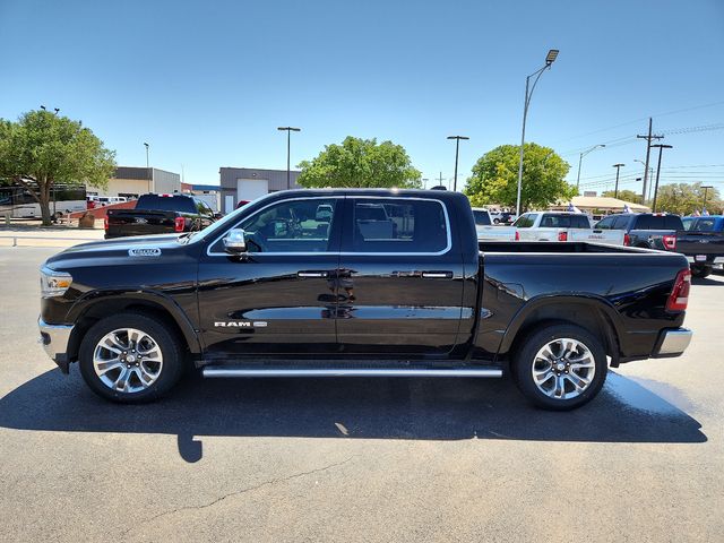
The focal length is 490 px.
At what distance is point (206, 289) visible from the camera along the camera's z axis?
13.0ft

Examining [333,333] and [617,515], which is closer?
[617,515]

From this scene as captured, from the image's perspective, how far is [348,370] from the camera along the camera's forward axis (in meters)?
4.00

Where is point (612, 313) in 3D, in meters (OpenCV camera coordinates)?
(2.09, 0.35, 4.07)

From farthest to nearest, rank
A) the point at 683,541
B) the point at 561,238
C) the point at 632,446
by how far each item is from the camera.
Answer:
the point at 561,238 → the point at 632,446 → the point at 683,541

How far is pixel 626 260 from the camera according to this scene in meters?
4.09

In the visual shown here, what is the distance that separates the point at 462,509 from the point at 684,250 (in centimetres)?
1280

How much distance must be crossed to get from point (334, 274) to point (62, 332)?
2.23m

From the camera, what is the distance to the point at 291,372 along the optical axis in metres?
3.89

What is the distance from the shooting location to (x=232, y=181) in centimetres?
7431

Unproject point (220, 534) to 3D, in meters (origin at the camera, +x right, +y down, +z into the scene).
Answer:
(-0.75, 1.39, 2.58)

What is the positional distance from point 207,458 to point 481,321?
234cm

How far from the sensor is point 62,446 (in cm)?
344

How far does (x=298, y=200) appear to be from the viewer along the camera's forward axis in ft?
13.8

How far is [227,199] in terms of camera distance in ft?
237

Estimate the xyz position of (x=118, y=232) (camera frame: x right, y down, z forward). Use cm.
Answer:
(-601, -96, 1205)

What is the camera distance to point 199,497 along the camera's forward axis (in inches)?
114

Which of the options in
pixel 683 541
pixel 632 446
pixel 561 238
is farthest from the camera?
pixel 561 238

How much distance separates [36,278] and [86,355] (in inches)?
313

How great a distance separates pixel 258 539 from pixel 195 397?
6.72 feet

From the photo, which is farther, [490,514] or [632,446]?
[632,446]

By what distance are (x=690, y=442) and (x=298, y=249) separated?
11.2 feet

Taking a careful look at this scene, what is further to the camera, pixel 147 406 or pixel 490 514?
pixel 147 406
